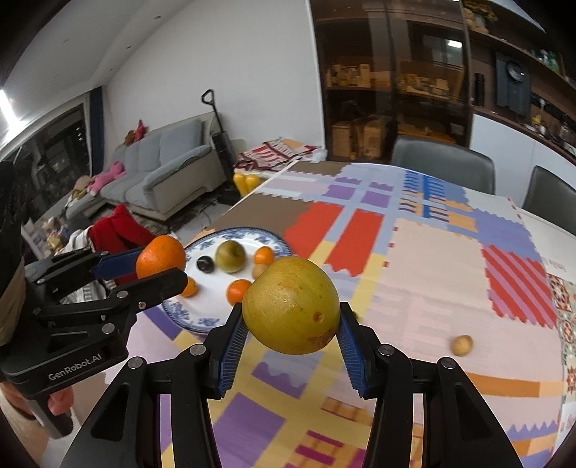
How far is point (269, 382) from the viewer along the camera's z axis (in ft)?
0.679

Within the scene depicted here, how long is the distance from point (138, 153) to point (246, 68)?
208.6 centimetres

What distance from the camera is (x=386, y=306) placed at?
26.1 cm

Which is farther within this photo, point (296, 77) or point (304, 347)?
point (296, 77)

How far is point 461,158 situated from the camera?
19.44 inches

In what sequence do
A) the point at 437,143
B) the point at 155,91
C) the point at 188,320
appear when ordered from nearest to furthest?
the point at 188,320, the point at 437,143, the point at 155,91

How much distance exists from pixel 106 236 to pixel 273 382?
0.525 m

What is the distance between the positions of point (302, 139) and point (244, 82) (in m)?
0.727

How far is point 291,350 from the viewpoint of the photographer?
0.091 m

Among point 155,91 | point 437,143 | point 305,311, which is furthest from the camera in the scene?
point 155,91

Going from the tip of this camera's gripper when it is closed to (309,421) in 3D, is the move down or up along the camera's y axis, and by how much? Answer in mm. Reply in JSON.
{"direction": "down", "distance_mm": 134}

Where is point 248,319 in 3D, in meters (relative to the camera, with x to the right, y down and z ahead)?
(-0.020, 0.034, 0.099)

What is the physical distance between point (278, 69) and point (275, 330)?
5.997ft

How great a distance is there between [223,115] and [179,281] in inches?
84.37

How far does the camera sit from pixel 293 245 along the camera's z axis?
374 mm

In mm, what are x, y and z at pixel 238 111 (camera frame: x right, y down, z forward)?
(-476, -1216, 1672)

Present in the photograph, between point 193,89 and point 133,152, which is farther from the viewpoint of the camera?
point 133,152

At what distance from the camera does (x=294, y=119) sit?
1519 mm

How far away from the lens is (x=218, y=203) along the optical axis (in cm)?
211.9

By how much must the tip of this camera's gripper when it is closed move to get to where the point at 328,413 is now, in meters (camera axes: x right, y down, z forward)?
(0.035, 0.127, 0.045)

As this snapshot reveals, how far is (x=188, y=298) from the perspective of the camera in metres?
0.301

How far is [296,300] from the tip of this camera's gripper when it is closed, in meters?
0.044

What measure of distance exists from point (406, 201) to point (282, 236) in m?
0.292

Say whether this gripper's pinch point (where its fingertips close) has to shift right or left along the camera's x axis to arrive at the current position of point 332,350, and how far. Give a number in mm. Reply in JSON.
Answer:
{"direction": "right", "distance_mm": 45}

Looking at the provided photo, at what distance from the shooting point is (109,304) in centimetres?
8.5

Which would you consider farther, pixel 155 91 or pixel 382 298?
pixel 155 91

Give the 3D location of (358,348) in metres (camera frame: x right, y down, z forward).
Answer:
(0.025, 0.038, 0.076)
